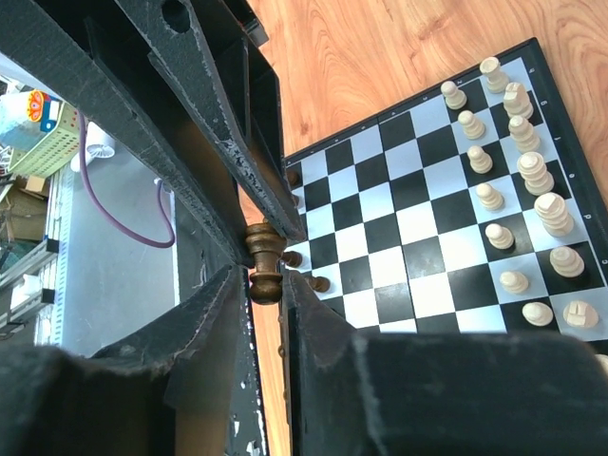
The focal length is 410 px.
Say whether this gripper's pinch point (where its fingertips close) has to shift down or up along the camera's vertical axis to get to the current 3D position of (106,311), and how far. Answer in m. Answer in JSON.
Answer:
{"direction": "down", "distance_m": 0.119}

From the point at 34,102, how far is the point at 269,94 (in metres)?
0.880

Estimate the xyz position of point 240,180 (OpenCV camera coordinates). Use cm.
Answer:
(-2.1, -1.5, 13.2)

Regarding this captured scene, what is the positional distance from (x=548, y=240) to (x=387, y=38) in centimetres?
27.6

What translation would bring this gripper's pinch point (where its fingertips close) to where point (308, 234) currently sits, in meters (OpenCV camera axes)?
(0.020, -0.011, 0.277)

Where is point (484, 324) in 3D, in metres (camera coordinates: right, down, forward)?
(0.131, 0.071, 0.308)

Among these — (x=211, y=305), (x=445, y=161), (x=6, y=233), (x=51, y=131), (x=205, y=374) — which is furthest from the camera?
(x=6, y=233)

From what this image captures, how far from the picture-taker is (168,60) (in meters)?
0.118

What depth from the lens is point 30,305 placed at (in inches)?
30.94

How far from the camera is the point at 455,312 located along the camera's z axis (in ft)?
1.056

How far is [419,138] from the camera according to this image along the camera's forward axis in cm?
37.8

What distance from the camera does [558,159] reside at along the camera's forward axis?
0.306 meters

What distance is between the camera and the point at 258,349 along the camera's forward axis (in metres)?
0.447

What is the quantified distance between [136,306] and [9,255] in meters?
2.641

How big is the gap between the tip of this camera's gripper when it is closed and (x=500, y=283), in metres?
0.227

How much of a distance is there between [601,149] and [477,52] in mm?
140

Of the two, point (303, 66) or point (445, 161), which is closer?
point (445, 161)

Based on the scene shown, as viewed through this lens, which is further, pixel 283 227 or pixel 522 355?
pixel 283 227

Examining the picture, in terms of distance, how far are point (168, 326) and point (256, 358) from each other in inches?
14.98

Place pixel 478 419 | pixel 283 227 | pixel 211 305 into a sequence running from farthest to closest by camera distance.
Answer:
pixel 283 227
pixel 211 305
pixel 478 419

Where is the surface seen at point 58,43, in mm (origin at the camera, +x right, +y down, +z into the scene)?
(-71, -54, 112)

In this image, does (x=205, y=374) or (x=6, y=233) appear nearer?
(x=205, y=374)

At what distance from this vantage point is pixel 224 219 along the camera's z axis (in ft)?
0.451

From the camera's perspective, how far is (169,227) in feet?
1.916

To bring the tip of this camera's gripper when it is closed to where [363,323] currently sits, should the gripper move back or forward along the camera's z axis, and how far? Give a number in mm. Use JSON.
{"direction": "forward", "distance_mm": 216}

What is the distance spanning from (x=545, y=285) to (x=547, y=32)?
214mm

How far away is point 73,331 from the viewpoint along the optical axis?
27.44 inches
